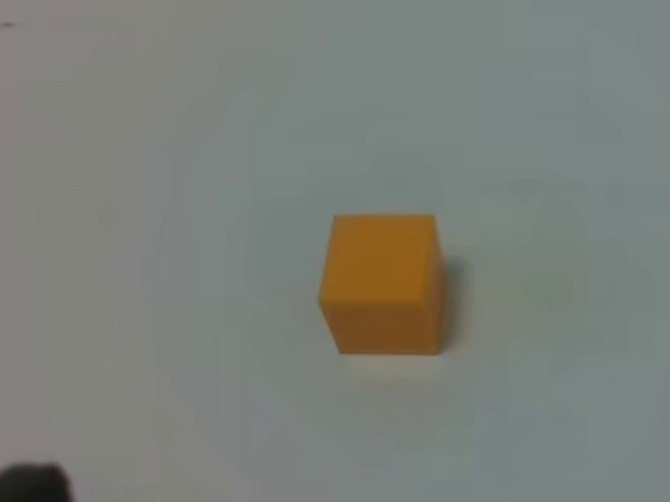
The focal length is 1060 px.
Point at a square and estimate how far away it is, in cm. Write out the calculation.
Position in the image: (387, 279)
Opposite edges: (382, 215), (382, 353)
Size in pixels = 353 - 215 = 138 px
True size: about 5.3 cm
Depth = focal length * true size / size in pixels = 1060 * 5.3 / 138 = 40.7 cm
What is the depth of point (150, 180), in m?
0.49
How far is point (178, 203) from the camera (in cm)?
47.8
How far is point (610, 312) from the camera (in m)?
0.42
